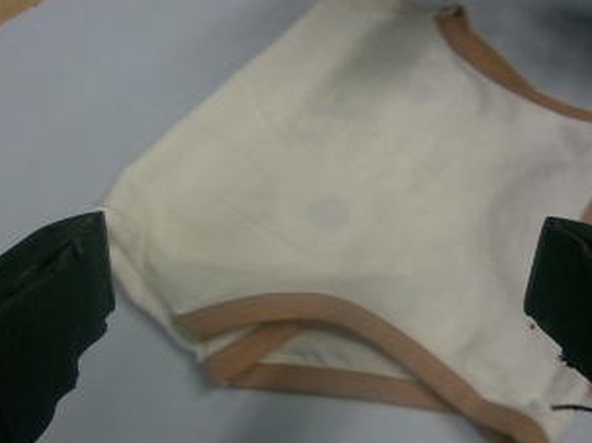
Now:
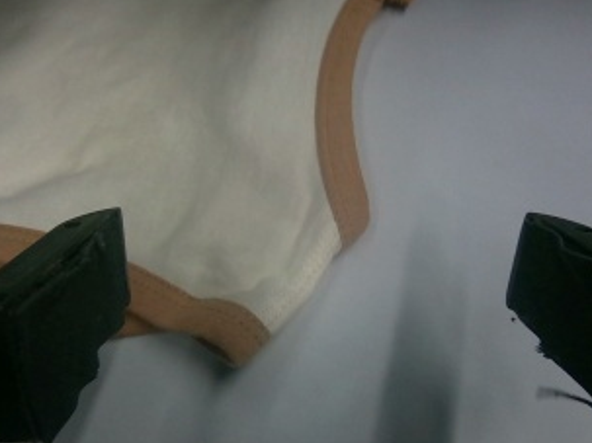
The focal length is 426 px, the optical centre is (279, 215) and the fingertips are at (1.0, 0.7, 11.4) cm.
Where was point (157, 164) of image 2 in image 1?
[453, 288]
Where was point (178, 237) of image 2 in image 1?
[474, 350]
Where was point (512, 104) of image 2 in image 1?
out of view
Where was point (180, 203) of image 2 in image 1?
[472, 323]
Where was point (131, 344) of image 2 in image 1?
[426, 416]
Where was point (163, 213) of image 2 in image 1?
[457, 327]
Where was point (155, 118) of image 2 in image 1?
[450, 250]
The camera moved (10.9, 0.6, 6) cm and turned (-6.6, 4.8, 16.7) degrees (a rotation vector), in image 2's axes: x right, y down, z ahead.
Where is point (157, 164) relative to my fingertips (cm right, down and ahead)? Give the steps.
Same point in image 1: (453, 288)
Lens distortion: small
With the camera's turn undone = (453, 288) rotated by (6.6, -4.8, -16.7) degrees = (418, 192)
Parallax in x = 418 - 157 = 261 px
Pixels from centre = 418 - 279 = 139 px
Depth = (focal length * move right - pixels from centre * move ahead) / parallax = (426 * 10.9 - 139 * 6) / 261 = (4643.4 - 834) / 261 = 3809.4 / 261 = 14.6 cm
Right of the camera = (x - centre x) * depth / focal length = (157 - 279) * 14.6 / 426 = -4.2 cm
Down from the camera = (y - centre y) * depth / focal length = (164 - 215) * 14.6 / 426 = -1.7 cm
Offset = (right, down, depth) - fingertips = (-4.2, -1.7, 14.6) - (1.0, 0.7, 11.4) = (-5.2, -2.4, 3.2) cm
Between the fingers? no
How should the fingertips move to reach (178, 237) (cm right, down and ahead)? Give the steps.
Same point in image 1: (474, 350)
Lens distortion: small
With the camera's turn undone = (474, 350) rotated by (6.6, -4.8, -16.7) degrees = (451, 242)
Parallax in x = 451 - 178 = 273 px
Pixels from centre = 451 - 279 = 172 px
Depth = (focal length * move right - pixels from centre * move ahead) / parallax = (426 * 10.9 - 172 * 6) / 273 = (4643.4 - 1032) / 273 = 3611.4 / 273 = 13.2 cm
Right of the camera = (x - centre x) * depth / focal length = (178 - 279) * 13.2 / 426 = -3.1 cm
Down from the camera = (y - centre y) * depth / focal length = (237 - 215) * 13.2 / 426 = 0.7 cm
Offset = (right, down, depth) - fingertips = (-3.1, 0.7, 13.2) - (1.0, 0.7, 11.4) = (-4.1, 0.0, 1.8) cm
Between the fingers? no
